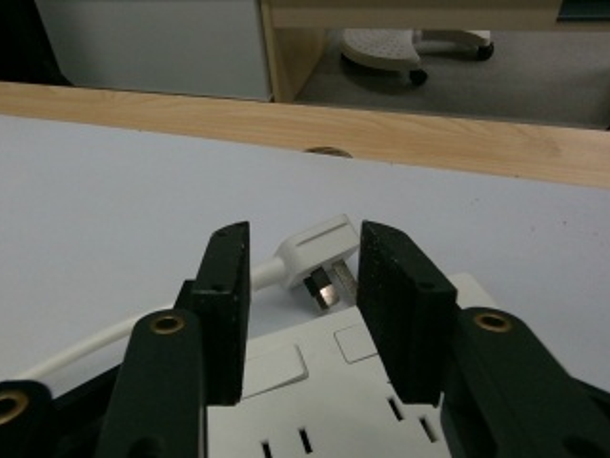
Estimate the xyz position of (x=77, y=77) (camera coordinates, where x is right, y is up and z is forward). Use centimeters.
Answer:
(-93.7, 62.5, 162.5)

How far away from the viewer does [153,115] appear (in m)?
0.39

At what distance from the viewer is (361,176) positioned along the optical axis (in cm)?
26.8

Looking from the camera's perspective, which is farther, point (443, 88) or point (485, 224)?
point (443, 88)

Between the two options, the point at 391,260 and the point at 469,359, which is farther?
the point at 391,260

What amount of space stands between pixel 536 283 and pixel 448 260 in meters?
0.04

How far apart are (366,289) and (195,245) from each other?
15.0 centimetres

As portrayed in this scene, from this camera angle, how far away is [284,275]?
186 mm

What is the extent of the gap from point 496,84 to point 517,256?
64.62 inches

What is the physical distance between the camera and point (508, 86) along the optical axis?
1614 millimetres

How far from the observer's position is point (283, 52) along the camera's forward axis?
4.758 ft

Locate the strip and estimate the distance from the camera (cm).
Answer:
(325,401), 14.1 cm

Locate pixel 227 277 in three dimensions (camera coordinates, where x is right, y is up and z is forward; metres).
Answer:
(-0.015, -0.009, 0.077)

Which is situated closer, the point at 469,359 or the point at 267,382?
the point at 469,359

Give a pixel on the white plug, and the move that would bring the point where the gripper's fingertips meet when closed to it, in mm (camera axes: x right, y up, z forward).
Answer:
[323, 250], offset (8, -3, 69)

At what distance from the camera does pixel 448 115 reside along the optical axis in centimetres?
150.1

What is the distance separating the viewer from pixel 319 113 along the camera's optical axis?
373 mm

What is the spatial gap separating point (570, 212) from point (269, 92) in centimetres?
135.2

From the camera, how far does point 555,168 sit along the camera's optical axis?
0.966 ft
